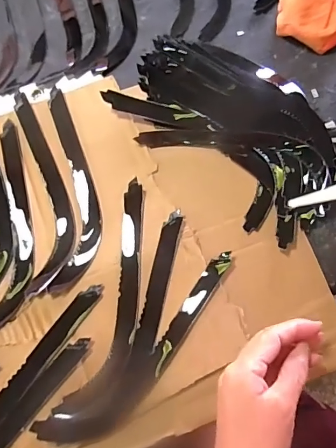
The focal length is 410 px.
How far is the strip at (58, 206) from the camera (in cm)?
40.6
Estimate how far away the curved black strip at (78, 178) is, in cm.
40.7
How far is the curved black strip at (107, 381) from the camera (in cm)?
37.3
